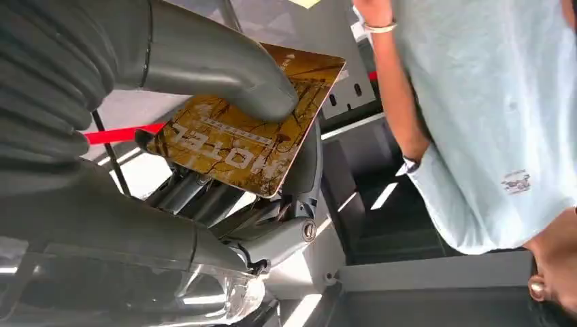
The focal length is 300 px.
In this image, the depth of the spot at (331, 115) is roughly 114.0 cm.
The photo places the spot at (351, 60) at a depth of 111.7 cm.
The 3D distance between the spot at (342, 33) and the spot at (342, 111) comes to 30.0 cm.
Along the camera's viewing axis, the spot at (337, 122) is 112.9 cm out.
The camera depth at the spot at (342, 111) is 112.5 cm.
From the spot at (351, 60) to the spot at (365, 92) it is 13.5 cm.
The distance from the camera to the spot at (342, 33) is 112.2 cm.
